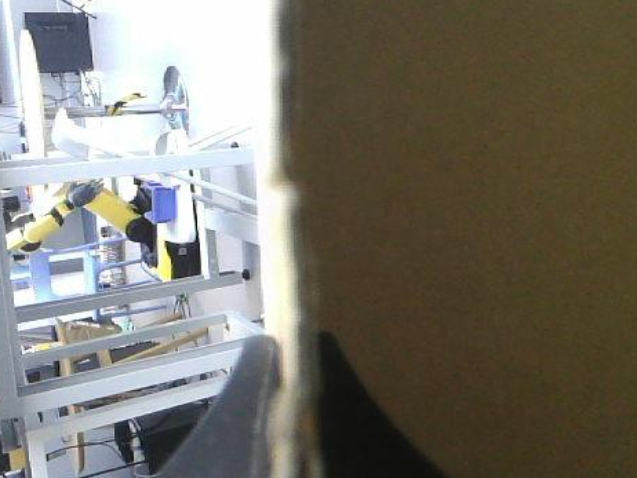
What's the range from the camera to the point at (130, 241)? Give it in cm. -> 488.8 centimeters
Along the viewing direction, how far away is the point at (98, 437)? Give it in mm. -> 2828 millimeters
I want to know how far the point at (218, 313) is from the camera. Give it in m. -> 3.548 meters
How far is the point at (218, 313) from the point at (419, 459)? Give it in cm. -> 352.7 centimeters
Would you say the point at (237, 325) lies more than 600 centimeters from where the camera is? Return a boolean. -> false
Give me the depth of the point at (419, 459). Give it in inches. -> 3.1 inches
